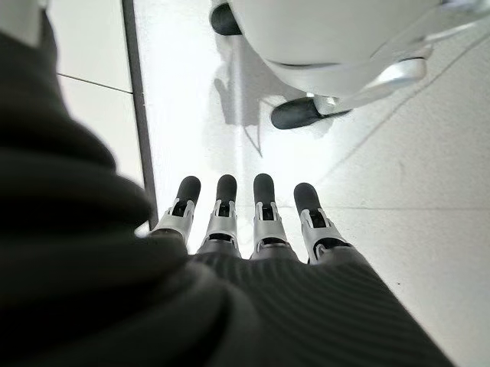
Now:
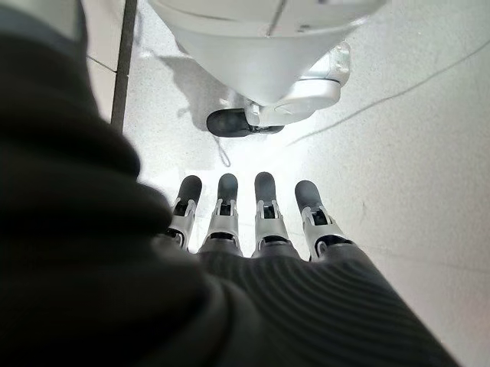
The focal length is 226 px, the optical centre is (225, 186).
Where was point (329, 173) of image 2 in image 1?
[355, 137]
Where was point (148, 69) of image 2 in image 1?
[158, 82]
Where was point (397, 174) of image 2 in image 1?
[434, 122]
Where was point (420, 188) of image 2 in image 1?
[464, 132]
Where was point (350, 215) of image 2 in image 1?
[388, 177]
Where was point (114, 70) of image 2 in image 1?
[129, 91]
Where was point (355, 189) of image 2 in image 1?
[388, 149]
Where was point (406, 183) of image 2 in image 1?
[446, 129]
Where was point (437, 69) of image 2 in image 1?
out of view
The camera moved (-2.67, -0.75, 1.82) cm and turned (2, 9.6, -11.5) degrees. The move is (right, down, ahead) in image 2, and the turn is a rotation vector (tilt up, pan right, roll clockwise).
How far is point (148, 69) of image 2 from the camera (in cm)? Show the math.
In image 1: (158, 82)
Lens distortion: small
Corrected for the turn = (158, 82) rotated by (-2, -9.6, 11.5) degrees = (139, 70)
Disparity in x = 139 - 148 = -9 px, too small to triangulate
Depth by eye ≈ 50.6 cm
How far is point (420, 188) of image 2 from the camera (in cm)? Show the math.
In image 1: (464, 132)
Lens distortion: too large to triangulate
Depth by eye ≈ 51.3 cm
